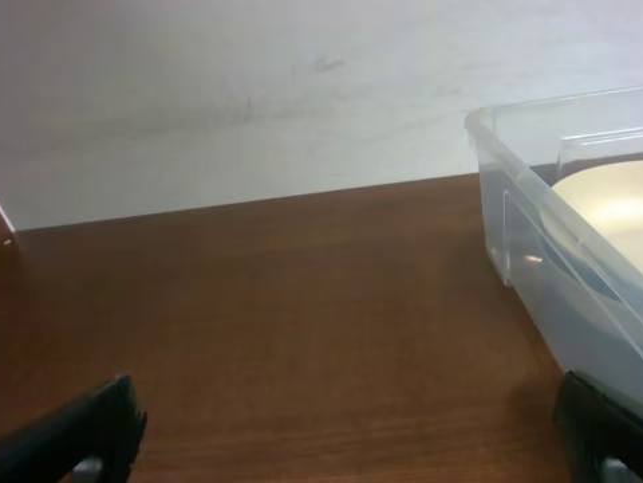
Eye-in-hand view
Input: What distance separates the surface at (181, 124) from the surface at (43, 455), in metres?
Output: It's about 0.587 m.
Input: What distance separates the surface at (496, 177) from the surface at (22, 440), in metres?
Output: It's about 0.324 m.
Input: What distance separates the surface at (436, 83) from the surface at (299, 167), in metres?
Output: It's about 0.215 m.
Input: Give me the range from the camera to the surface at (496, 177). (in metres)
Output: Looks like 0.326 m.
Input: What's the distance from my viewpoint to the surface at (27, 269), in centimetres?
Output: Somewhere near 58.2 cm.
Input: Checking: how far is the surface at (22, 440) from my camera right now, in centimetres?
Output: Its depth is about 6.8 cm.
